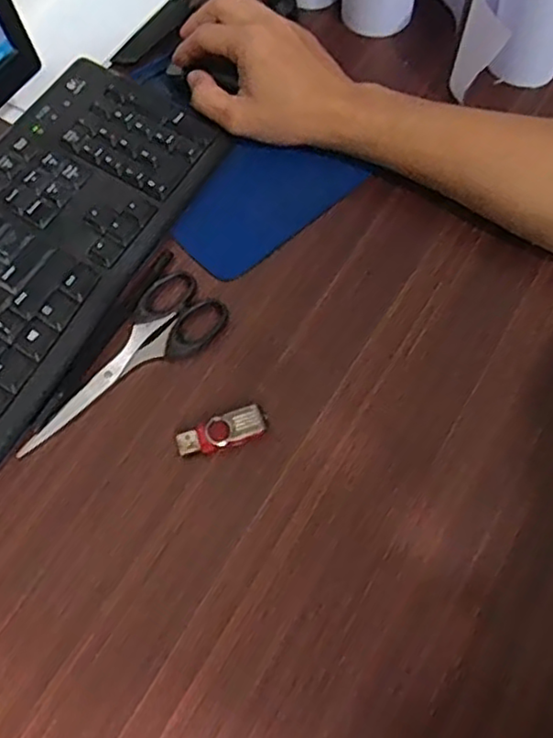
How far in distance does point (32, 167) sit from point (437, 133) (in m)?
0.286

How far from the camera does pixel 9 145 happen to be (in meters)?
0.478

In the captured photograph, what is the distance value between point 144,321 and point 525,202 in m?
0.259

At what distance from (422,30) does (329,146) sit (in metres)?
0.195

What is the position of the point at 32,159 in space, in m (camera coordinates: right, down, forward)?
(-0.177, -0.152, 0.475)

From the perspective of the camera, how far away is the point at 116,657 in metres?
0.380

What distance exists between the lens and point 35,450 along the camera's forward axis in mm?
418

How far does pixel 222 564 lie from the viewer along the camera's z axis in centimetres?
39.6

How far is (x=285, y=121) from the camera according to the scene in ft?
1.553

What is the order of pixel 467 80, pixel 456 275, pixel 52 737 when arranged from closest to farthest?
pixel 52 737 → pixel 456 275 → pixel 467 80

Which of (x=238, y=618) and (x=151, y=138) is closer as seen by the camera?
(x=238, y=618)

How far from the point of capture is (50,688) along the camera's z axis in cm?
37.5

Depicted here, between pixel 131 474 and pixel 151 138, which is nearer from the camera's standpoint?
pixel 131 474

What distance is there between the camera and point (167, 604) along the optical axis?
15.35 inches

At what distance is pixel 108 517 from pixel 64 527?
0.085 feet

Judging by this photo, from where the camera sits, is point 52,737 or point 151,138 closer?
point 52,737

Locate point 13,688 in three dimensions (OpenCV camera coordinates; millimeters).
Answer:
(-136, 162, 375)

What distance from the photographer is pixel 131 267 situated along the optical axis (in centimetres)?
45.7

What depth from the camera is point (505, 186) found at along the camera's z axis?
1.452ft

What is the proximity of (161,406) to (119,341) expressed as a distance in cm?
5.2

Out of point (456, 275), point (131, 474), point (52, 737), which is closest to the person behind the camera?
point (52, 737)

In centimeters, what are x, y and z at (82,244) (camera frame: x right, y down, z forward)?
(-13.2, -8.5, 45.6)

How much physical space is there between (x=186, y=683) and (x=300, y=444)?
5.41 inches
